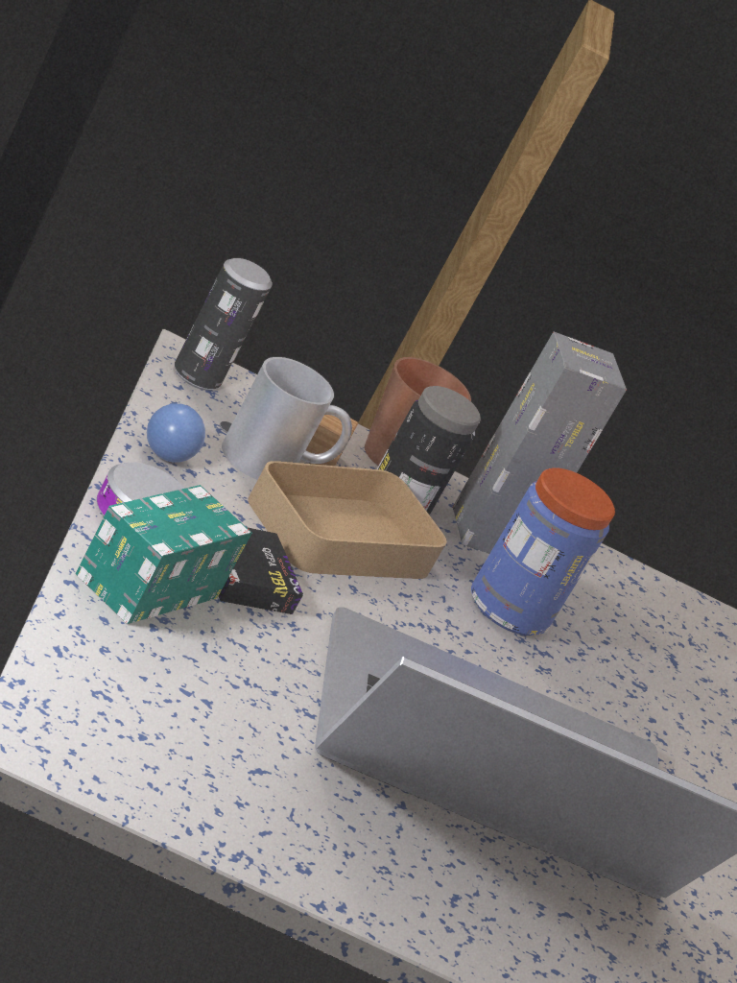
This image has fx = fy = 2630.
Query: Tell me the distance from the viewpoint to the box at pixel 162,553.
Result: 2.25m
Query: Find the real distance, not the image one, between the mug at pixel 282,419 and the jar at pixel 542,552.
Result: 0.28m
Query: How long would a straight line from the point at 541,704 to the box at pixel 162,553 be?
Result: 0.43m
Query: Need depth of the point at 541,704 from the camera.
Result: 2.47m
